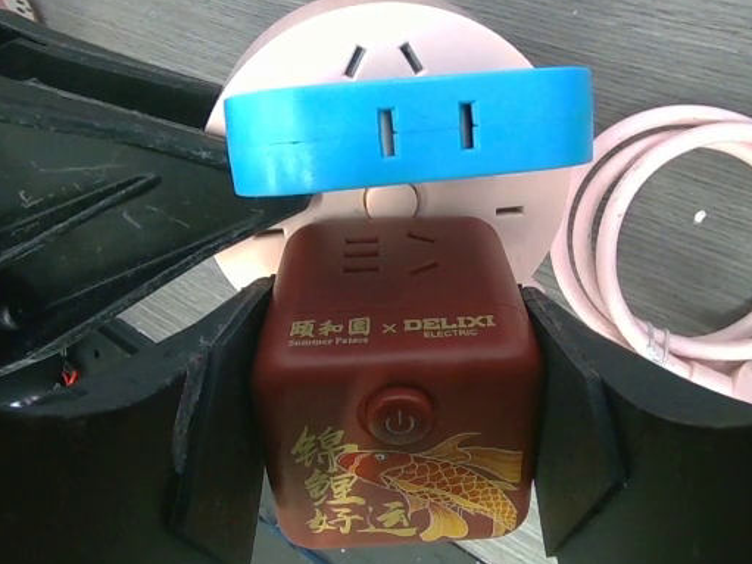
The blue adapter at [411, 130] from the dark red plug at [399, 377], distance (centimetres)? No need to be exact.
5 centimetres
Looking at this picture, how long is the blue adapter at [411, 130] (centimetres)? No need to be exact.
It measures roughly 7 centimetres.
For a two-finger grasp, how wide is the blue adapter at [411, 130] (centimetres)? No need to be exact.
The blue adapter at [411, 130]: about 2 centimetres.
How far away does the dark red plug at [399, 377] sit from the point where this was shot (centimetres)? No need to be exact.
Maybe 10 centimetres.
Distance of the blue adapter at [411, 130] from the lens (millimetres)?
Around 109 millimetres.
